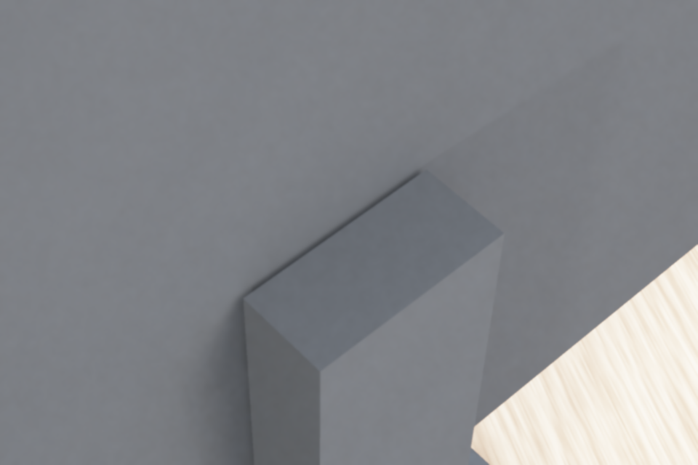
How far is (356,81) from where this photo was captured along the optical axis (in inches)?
12.32

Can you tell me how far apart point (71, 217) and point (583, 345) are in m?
0.420

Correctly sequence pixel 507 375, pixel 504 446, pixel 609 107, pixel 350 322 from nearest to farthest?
pixel 350 322, pixel 609 107, pixel 507 375, pixel 504 446

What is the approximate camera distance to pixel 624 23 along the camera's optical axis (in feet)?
1.266

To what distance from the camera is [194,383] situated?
0.344 meters

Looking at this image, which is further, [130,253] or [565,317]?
[565,317]

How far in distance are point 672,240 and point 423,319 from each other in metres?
0.199

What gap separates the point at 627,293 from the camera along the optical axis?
0.520m

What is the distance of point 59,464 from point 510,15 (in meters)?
0.138

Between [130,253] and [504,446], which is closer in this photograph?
[130,253]

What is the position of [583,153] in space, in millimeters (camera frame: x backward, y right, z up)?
(-419, 64, 21)

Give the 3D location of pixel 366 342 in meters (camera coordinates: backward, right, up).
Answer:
(-0.329, 0.004, -0.023)

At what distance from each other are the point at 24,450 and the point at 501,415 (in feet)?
1.167

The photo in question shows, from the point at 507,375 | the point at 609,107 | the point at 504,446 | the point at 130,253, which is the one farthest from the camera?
the point at 504,446

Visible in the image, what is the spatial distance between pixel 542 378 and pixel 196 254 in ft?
1.194

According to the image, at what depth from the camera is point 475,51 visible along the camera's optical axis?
34.1cm

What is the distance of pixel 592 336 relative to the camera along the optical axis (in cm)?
66.6

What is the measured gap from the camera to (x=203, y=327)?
331mm

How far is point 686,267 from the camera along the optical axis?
69.0 cm

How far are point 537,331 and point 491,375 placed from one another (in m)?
0.020

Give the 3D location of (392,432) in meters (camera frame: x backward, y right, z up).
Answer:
(-0.372, 0.011, -0.048)

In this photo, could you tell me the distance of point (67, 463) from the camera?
1.072 feet
